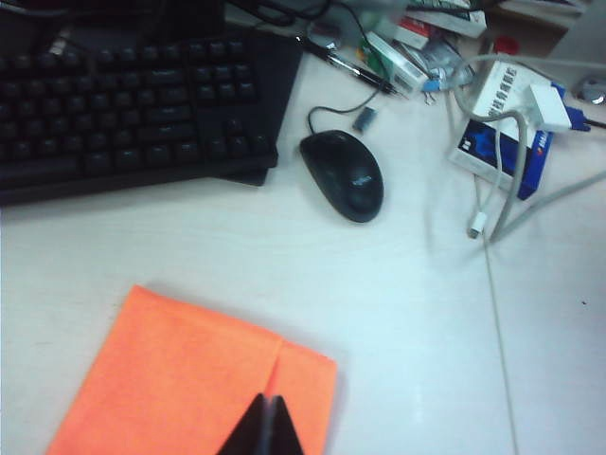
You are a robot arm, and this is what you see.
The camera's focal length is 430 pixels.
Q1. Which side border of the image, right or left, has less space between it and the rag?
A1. left

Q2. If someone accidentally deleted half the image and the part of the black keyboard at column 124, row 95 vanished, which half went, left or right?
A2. left

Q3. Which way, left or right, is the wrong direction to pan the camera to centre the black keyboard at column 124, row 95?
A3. right

